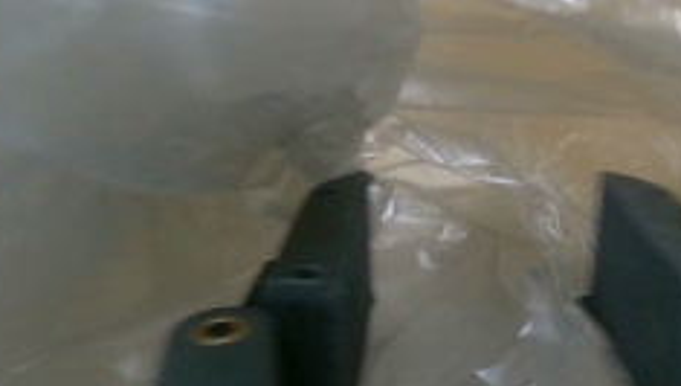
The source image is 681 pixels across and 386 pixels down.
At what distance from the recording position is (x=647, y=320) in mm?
76

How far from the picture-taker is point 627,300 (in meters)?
0.082

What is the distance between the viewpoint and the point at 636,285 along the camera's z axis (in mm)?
79

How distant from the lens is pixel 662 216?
79mm

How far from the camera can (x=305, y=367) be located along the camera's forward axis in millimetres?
74
